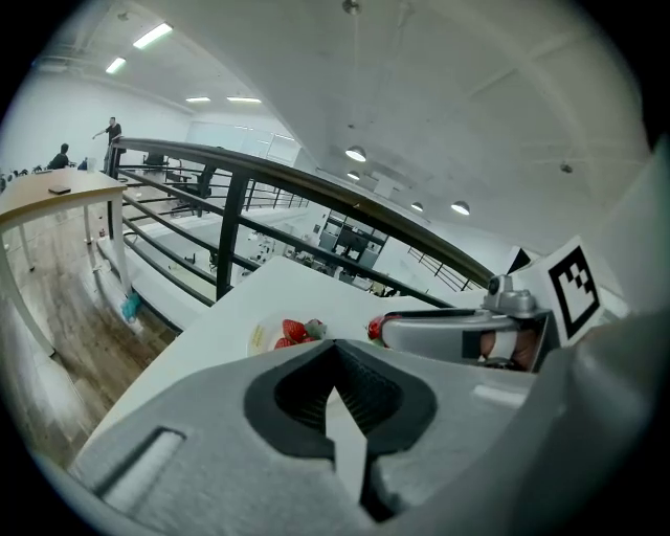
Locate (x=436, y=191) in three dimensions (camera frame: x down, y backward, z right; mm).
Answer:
(-2728, -4891, 3705)

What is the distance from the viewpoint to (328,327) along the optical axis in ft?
0.93

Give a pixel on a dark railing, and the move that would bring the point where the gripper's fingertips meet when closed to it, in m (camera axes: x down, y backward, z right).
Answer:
(262, 176), offset (-0.355, -0.356, -0.252)

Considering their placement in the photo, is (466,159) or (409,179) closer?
(466,159)

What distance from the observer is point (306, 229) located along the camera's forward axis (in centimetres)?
772.0

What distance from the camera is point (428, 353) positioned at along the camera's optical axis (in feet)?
0.31

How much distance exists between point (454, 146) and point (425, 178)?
190.2 centimetres

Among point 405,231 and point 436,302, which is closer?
point 405,231

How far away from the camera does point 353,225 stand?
7.76 metres

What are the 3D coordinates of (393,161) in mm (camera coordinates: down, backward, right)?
(-3394, -4449, 1908)

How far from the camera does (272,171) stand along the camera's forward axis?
17.99 inches

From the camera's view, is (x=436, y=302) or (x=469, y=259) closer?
(x=469, y=259)

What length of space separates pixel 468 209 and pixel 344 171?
5132mm

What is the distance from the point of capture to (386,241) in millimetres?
7905

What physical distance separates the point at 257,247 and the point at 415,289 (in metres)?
5.00

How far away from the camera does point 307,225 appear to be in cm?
766.3

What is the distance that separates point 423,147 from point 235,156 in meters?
4.70

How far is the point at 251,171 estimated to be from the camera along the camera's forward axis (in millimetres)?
460
